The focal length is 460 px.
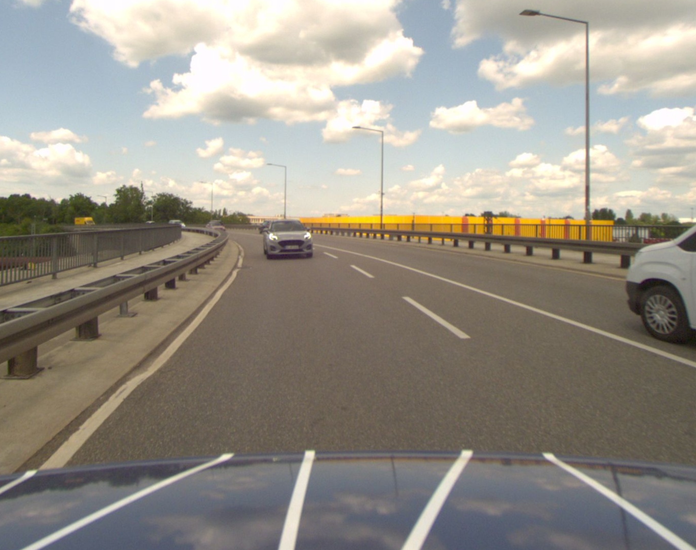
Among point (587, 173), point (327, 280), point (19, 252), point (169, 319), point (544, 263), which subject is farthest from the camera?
point (587, 173)

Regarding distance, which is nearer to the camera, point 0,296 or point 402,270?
point 0,296

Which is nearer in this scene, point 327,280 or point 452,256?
point 327,280

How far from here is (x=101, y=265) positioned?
40.8 ft

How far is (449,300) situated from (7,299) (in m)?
8.25

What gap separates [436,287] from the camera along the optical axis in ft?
35.8

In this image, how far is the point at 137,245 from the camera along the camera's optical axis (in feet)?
52.5

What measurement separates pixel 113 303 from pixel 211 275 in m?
7.46

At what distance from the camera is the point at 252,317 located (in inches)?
317

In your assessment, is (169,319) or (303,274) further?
(303,274)

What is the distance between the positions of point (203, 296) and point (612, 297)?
26.4 feet

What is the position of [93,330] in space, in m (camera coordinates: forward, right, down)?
(4.97, -2.79, 0.60)

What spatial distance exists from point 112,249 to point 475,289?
10212 millimetres

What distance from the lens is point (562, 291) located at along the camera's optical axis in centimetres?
1005

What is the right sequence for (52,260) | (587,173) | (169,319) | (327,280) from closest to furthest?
(169,319)
(52,260)
(327,280)
(587,173)

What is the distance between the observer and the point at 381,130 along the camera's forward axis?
120 feet

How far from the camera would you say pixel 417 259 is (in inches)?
674

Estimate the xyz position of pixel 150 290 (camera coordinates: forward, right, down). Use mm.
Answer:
(7135, -3114, 228)

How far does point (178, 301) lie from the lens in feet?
29.1

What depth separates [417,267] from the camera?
49.3 feet

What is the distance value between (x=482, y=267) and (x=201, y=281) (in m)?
8.34

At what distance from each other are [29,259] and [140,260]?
678 centimetres

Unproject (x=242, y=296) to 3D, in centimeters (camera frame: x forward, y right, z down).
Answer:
(1016, -236, 45)
